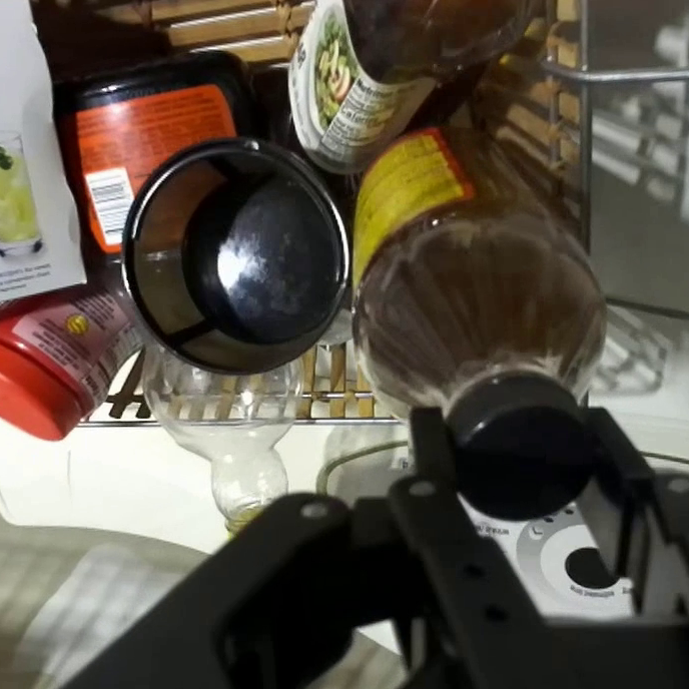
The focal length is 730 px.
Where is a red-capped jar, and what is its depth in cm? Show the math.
Pixel: (48, 349)
Opposite edges: (0, 417), (95, 288)
Apparent size = sqrt((95 - 0)^2 + (417 - 288)^2) = 160 px
Real size ≈ 7.9 cm
Depth = focal length * real size / apparent size = 730 * 7.9 / 160 = 36.0 cm
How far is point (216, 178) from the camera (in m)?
0.277
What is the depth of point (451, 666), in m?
0.086
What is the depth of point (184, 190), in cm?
27.4
